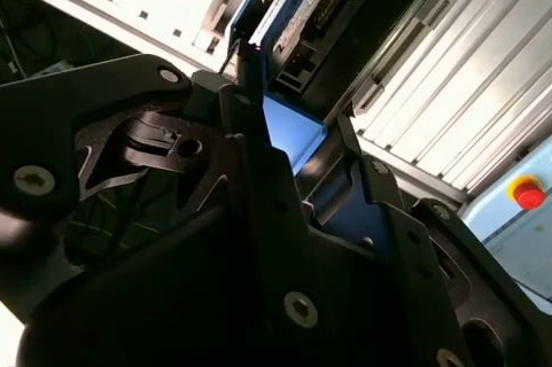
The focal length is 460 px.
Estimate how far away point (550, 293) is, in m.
0.59
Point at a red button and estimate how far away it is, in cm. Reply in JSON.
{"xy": [529, 196], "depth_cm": 49.3}
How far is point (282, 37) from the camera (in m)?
0.15
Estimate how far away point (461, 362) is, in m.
0.07
